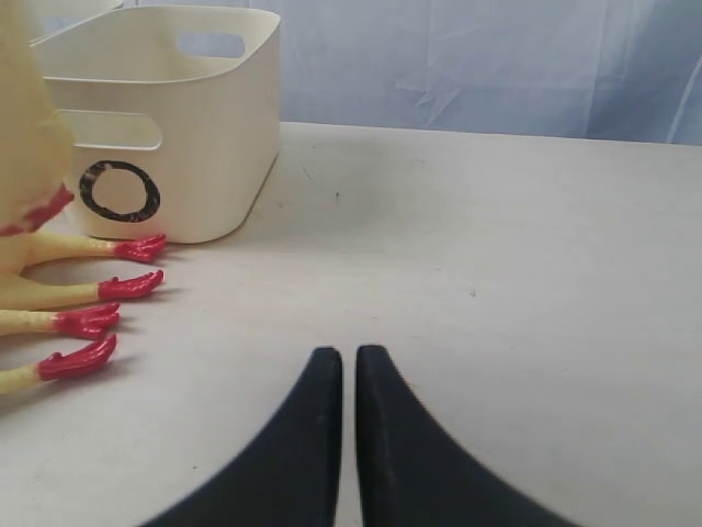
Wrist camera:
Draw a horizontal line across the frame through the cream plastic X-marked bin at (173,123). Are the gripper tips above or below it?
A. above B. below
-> B.
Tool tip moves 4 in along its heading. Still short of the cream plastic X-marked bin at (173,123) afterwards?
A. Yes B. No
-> A.
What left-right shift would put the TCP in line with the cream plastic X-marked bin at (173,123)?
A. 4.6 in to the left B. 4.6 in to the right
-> A.
